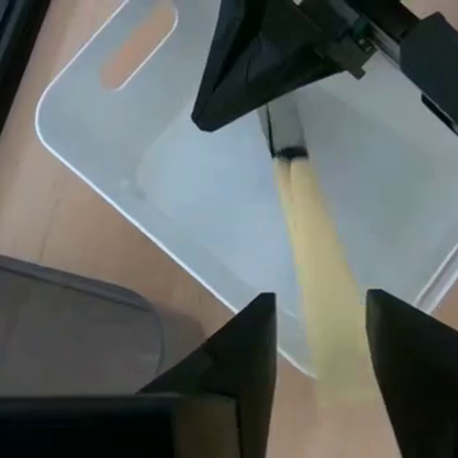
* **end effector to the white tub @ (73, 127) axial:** 5 in.
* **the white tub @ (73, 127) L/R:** Left.
